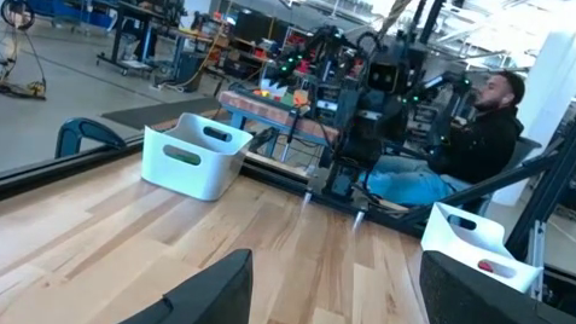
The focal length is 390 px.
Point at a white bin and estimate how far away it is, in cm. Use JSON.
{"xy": [457, 246], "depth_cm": 57.3}
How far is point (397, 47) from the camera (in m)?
0.602
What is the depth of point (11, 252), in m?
0.359
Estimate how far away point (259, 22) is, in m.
4.328
